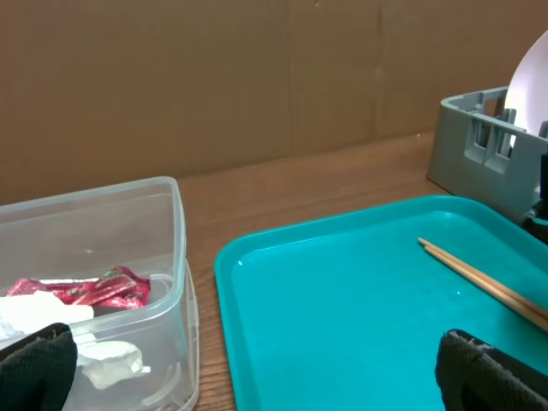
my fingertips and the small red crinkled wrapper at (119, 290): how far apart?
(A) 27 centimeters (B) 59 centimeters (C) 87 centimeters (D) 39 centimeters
A
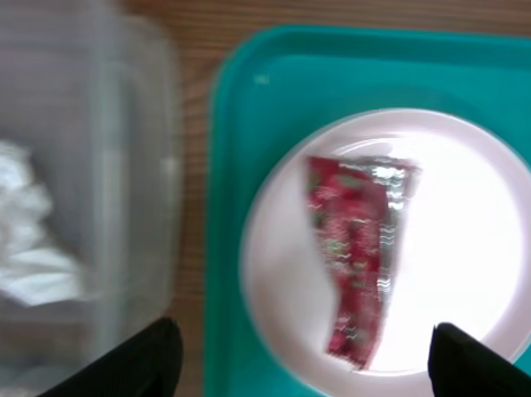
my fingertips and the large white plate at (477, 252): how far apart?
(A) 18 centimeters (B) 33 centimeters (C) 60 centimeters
A
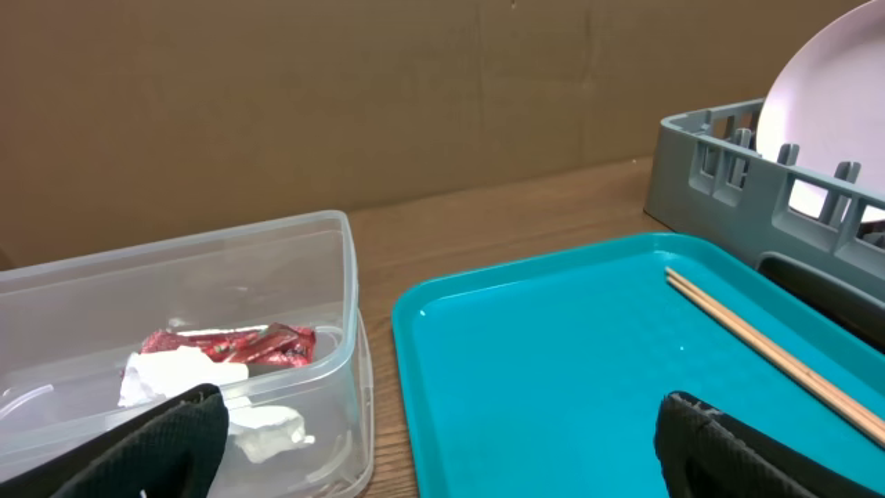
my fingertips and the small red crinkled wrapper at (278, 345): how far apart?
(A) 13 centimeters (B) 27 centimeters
B
